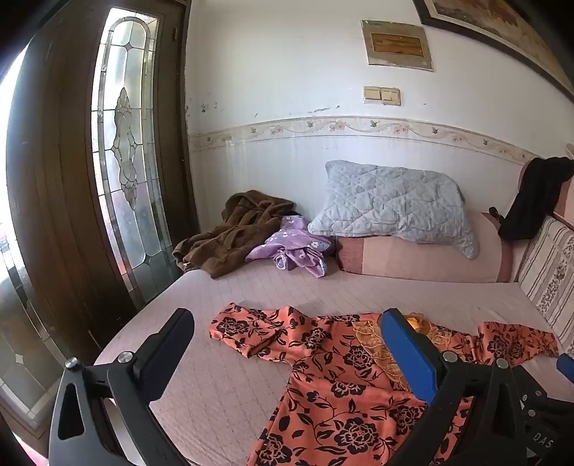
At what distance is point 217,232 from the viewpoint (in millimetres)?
897

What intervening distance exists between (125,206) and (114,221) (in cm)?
8.8

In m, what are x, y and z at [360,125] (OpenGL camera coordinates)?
(0.333, 0.544, -0.848)

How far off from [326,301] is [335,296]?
0.04 meters

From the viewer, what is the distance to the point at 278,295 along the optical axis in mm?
659

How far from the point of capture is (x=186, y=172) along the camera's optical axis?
3.612ft

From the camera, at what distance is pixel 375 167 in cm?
82.5

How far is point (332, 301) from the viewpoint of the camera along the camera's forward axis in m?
0.62

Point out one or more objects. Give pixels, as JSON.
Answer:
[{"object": "glass door", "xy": [122, 151]}]

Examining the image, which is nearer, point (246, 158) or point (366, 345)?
point (366, 345)

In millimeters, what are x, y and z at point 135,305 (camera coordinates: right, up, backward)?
(-734, -291, -855)

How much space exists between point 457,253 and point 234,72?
136.4 cm

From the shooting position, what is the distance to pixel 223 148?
43.74 inches

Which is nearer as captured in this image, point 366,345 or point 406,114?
point 366,345

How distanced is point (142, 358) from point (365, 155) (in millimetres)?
1031

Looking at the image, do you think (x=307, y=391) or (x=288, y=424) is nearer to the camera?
(x=288, y=424)

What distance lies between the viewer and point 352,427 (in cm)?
26.7

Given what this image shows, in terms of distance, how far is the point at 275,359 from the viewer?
16.51 inches
